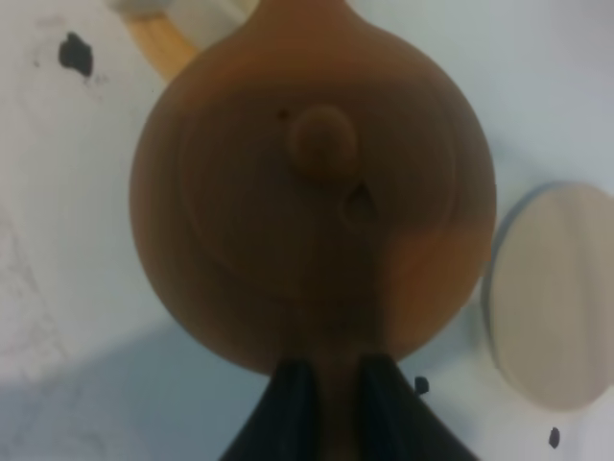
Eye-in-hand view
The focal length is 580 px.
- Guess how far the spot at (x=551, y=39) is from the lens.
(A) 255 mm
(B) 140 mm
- (A)
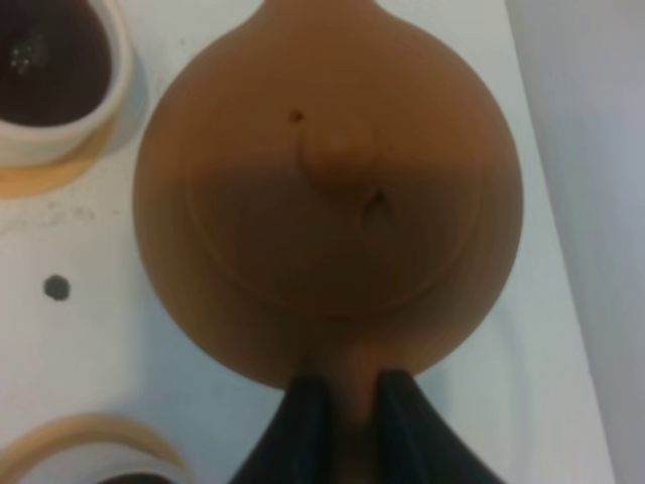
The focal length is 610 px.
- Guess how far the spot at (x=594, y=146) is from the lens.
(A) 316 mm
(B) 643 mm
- (A)
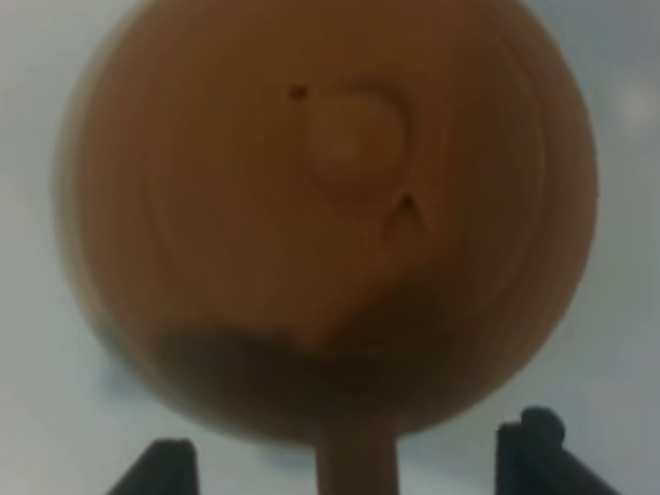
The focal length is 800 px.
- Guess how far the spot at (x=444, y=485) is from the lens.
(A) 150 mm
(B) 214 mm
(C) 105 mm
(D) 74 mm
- (B)
